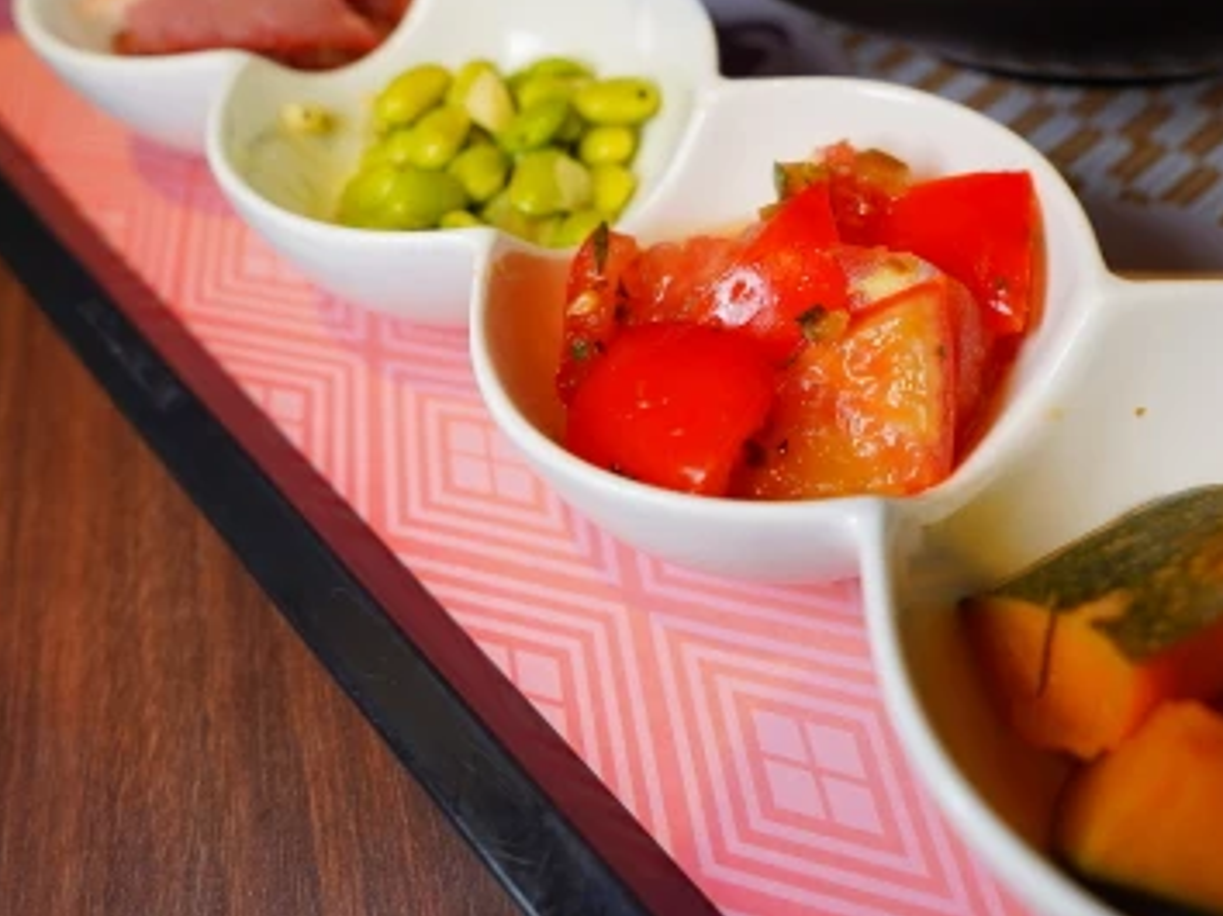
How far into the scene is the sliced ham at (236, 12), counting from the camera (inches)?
9.4
